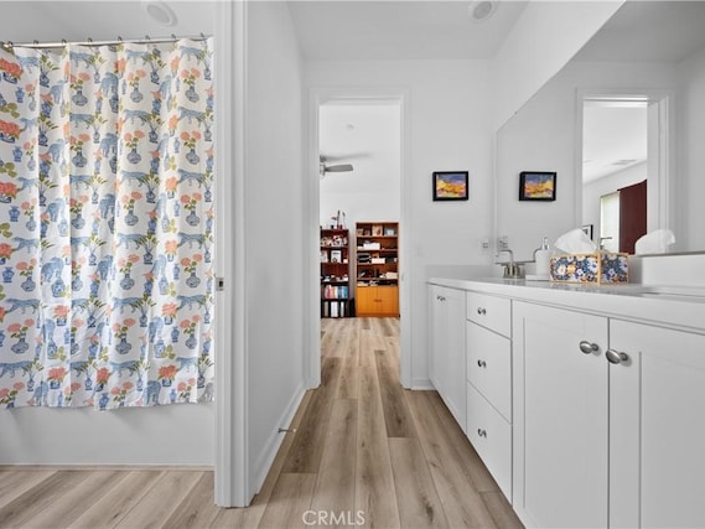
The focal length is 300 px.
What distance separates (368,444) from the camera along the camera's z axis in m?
1.58

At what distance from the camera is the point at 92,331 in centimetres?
146

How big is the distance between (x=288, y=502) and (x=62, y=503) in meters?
0.92

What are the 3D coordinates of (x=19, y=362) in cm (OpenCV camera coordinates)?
(-159, 47, 146)

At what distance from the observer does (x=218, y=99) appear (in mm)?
1187

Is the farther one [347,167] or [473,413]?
[347,167]

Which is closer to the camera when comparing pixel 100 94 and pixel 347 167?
pixel 100 94

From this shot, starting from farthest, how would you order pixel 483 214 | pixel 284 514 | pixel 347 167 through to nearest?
pixel 347 167, pixel 483 214, pixel 284 514

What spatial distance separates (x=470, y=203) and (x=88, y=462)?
2788mm

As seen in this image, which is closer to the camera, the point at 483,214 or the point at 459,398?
the point at 459,398

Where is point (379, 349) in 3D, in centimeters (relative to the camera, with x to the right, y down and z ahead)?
(32, 99, 346)

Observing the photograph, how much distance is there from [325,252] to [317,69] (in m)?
4.08

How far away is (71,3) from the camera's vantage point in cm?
172

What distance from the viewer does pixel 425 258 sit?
2.41 m

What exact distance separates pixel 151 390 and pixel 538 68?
273 centimetres

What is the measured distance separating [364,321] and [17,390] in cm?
449

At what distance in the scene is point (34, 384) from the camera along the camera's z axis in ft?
4.79

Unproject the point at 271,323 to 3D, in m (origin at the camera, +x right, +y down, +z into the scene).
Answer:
(-0.42, 0.31, 1.56)

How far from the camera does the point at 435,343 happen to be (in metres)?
2.20

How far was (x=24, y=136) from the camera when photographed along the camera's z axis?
1490 mm

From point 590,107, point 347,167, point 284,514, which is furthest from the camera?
point 347,167

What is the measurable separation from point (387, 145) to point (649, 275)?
3502 millimetres

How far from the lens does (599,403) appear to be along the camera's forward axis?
2.32 feet
